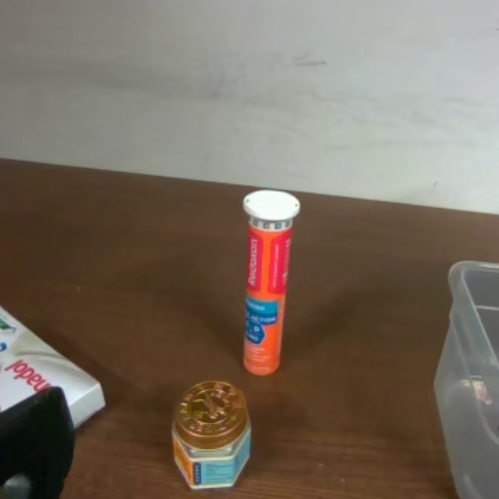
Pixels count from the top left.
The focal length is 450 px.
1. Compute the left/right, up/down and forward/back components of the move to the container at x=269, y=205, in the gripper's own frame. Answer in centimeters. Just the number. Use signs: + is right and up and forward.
(-1.5, -2.5, 19.0)
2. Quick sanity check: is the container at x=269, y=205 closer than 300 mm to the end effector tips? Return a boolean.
true
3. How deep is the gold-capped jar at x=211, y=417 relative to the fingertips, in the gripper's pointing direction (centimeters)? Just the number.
10.3
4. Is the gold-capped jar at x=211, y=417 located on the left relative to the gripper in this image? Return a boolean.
true
